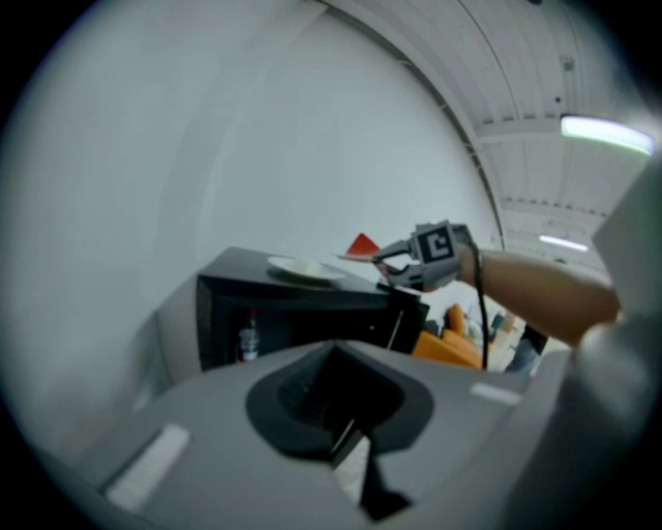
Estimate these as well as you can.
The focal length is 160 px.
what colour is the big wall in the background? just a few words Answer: plain white or pale grey
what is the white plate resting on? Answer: it's on top of the black cabinet.
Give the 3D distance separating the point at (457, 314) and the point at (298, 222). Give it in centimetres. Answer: The 3D distance between the point at (457, 314) and the point at (298, 222) comes to 202.9cm.
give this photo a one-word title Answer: workspace
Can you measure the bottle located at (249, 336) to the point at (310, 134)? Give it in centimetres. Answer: The straight-line distance between the bottle located at (249, 336) and the point at (310, 134) is 76.8cm.
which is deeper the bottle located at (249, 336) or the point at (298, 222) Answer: Of the bottle located at (249, 336) and the point at (298, 222), the one farther from the camera is the point at (298, 222).
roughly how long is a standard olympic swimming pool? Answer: an olympic swimming pool is 50 metres long.
